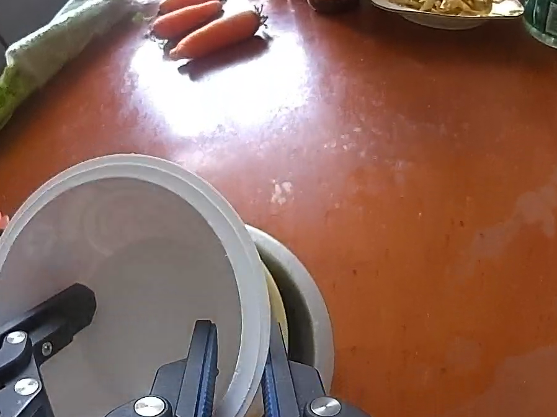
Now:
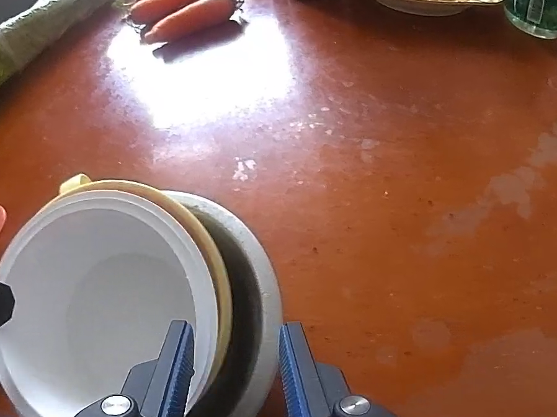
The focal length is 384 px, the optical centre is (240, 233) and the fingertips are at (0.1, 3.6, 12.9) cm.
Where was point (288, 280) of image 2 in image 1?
[332, 303]
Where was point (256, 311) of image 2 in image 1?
[307, 334]
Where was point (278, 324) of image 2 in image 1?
[326, 346]
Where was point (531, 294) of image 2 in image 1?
[556, 310]
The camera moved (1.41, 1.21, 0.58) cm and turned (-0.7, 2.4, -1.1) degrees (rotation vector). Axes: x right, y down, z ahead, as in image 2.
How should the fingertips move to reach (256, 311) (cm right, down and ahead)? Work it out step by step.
In image 1: (307, 334)
Lens distortion: too large to triangulate
Depth by eye ≈ 15.4 cm
Right of the camera = (x − centre x) × depth / focal length = (256 − 240) × 15.4 / 384 = 0.6 cm
Down from the camera = (y − centre y) × depth / focal length = (311 − 233) × 15.4 / 384 = 3.1 cm
From the fingertips = (right, down, depth) − fingertips = (0.6, 3.1, 15.4) − (0.1, 3.6, 12.9) = (0.5, -0.5, 2.5) cm
Would the fingertips close on that exact spot? no
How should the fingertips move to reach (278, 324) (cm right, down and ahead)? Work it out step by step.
In image 1: (326, 346)
Lens distortion: too large to triangulate
Depth by eye ≈ 15.0 cm
Right of the camera = (x − centre x) × depth / focal length = (278 − 240) × 15.0 / 384 = 1.5 cm
Down from the camera = (y − centre y) × depth / focal length = (324 − 233) × 15.0 / 384 = 3.6 cm
From the fingertips = (right, down, depth) − fingertips = (1.5, 3.6, 15.0) − (0.1, 3.6, 12.9) = (1.4, 0.0, 2.1) cm
Would the fingertips close on that exact spot? no
